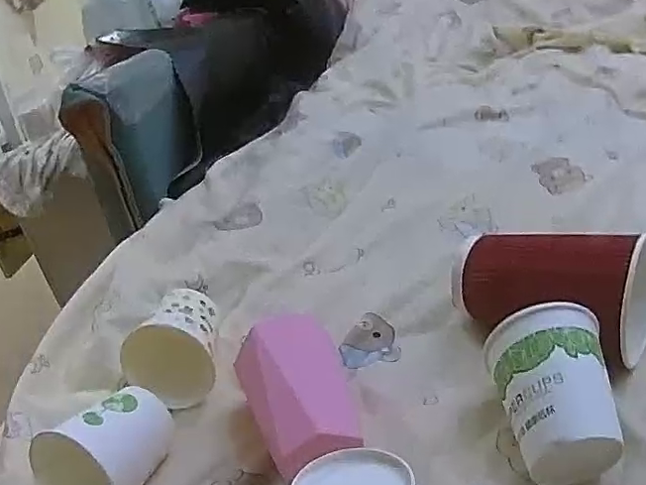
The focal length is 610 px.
The side of the image the patterned paper cup at 542,355 must move toward to reach the pink cup at 289,368 is the left.
The photo shows the pink cup at 289,368, relative to the dark red cup at 503,275, on the left.
Toward the patterned paper cup at 542,355, the dark red cup at 503,275 must move in the image in this vertical direction: down.
Sliding the dark red cup at 503,275 over to the pink cup at 289,368 would move it in the image in this vertical direction: down.
